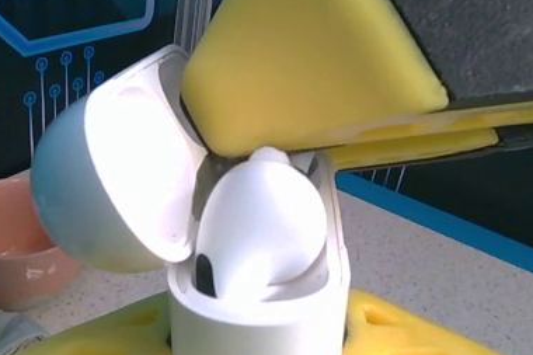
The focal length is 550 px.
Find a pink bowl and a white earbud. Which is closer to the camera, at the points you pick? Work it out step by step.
Pink bowl: pixel (4, 258), depth ≈ 40.8 cm
White earbud: pixel (262, 222), depth ≈ 6.7 cm
Depths: 6.7 < 40.8
Closer to the camera: white earbud
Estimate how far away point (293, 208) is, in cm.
6.8
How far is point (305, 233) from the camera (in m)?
0.067
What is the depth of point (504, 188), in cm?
67.8
